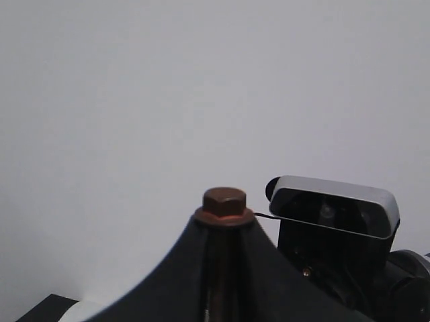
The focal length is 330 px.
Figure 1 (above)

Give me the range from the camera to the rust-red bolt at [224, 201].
10.4 cm.
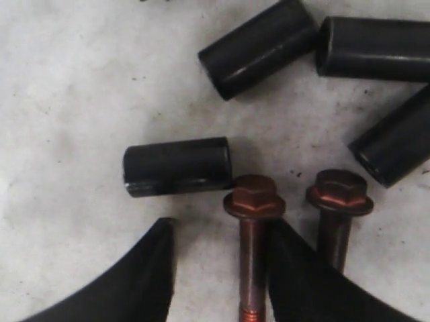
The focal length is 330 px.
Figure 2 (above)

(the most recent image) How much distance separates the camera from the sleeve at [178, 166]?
10.4 cm.
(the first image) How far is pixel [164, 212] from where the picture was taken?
66.5 cm.
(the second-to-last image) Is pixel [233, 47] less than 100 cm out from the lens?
Yes.
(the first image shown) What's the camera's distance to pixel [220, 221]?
10.3 cm.
